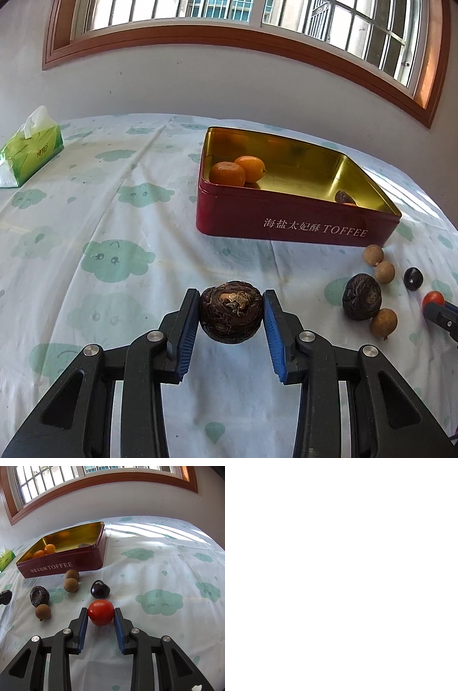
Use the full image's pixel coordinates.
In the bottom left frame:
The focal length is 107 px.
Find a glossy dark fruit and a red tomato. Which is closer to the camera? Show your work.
Glossy dark fruit: pixel (100, 590), depth ~ 14.4 cm
Red tomato: pixel (100, 612), depth ~ 10.8 cm
Depths: 10.8 < 14.4
Closer to the camera: red tomato
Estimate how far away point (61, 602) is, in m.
0.165
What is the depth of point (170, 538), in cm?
24.7
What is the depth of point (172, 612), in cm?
11.4
